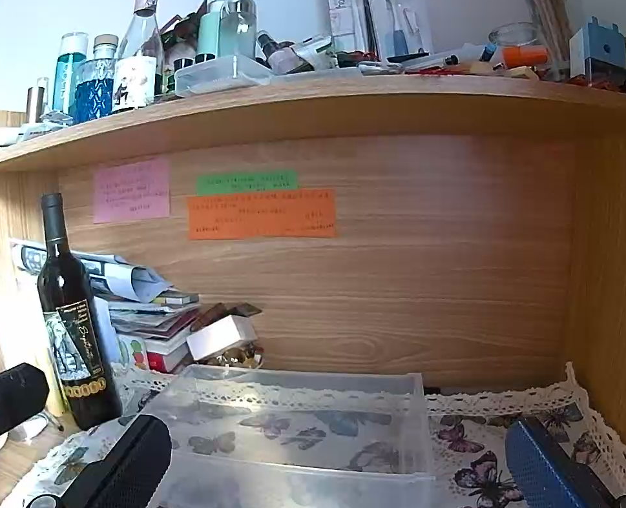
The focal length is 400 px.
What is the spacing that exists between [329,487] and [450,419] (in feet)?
0.739

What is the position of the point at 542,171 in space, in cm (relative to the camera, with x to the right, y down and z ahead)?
(28.7, -11.5, 44.2)

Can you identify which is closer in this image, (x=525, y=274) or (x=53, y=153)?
(x=53, y=153)

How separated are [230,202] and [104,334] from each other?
9.39 inches

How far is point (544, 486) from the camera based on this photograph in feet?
0.229

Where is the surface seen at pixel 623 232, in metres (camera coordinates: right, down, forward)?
(0.305, -0.034, 0.310)

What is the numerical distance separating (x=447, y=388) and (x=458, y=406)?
1.82 inches

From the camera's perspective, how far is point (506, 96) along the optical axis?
25.5cm

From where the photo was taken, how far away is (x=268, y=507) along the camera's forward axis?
259 millimetres

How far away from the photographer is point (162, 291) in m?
0.534

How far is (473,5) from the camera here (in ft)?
1.417

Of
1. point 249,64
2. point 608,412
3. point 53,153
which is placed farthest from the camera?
point 53,153

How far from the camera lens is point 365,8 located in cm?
41.9

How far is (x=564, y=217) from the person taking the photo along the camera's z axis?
0.442 m

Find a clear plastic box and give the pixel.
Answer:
(302,439)

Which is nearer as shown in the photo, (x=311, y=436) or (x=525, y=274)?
(x=311, y=436)

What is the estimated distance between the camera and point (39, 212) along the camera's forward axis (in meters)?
0.535

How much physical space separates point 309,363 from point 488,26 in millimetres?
532

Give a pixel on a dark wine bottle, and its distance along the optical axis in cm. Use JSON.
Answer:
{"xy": [73, 328], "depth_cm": 39.5}
